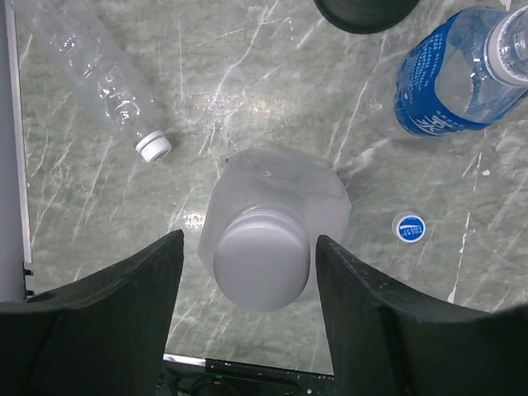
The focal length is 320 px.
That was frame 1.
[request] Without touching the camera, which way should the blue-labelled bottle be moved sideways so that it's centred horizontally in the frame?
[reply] left
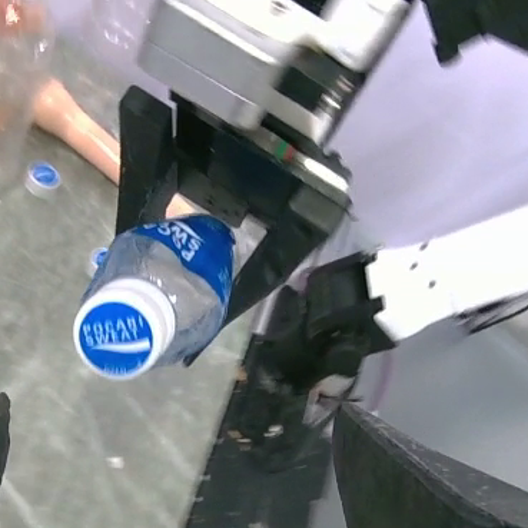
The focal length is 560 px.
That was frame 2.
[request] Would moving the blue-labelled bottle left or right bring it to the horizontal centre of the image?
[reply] right
